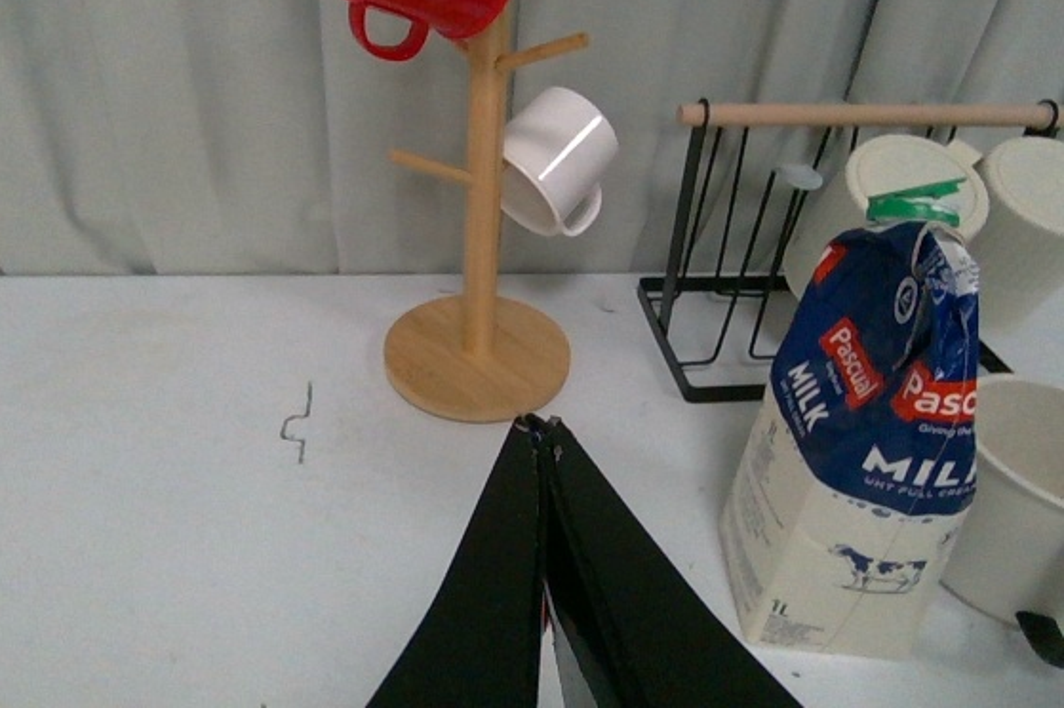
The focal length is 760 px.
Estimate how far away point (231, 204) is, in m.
0.55
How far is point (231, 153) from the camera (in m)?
0.53
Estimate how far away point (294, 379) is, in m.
0.50
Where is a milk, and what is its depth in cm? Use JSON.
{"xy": [855, 450], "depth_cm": 27.4}
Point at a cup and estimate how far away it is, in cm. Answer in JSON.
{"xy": [1017, 499], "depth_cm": 32.8}
